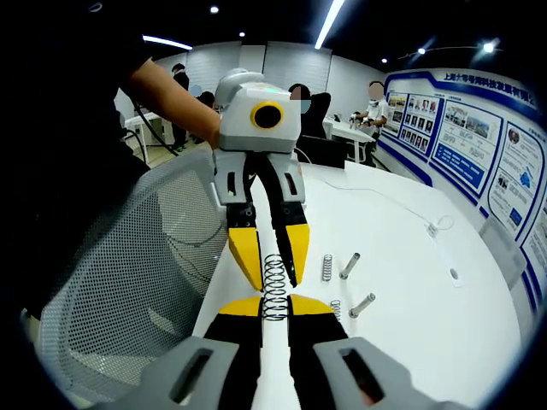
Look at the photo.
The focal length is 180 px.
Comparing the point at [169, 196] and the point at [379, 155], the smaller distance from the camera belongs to the point at [169, 196].
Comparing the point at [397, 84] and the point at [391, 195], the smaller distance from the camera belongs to the point at [391, 195].
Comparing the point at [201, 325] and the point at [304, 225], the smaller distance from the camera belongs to the point at [304, 225].
